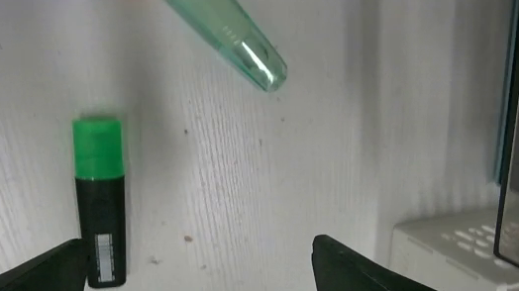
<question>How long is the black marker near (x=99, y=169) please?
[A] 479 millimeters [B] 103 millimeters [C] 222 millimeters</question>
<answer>B</answer>
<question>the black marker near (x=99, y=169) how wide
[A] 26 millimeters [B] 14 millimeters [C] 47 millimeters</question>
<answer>A</answer>
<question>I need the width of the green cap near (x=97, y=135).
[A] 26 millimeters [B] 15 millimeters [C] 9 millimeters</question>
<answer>A</answer>
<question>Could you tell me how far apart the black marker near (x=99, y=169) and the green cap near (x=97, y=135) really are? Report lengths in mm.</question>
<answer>19 millimeters</answer>
